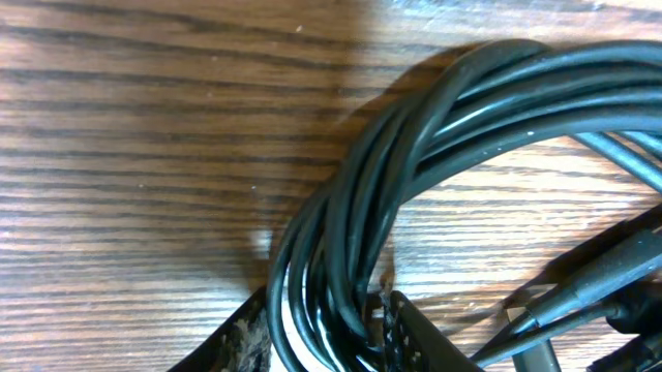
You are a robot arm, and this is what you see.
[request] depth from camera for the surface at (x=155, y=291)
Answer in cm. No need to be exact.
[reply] Looks like 9 cm.
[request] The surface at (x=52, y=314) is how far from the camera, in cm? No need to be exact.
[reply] Around 9 cm.
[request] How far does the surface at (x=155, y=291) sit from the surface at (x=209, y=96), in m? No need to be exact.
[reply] Around 0.06 m.
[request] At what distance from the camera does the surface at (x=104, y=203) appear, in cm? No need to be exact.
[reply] Its depth is about 8 cm.
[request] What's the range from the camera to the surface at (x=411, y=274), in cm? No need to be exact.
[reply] It's roughly 10 cm from the lens.
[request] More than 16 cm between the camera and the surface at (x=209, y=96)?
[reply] No.
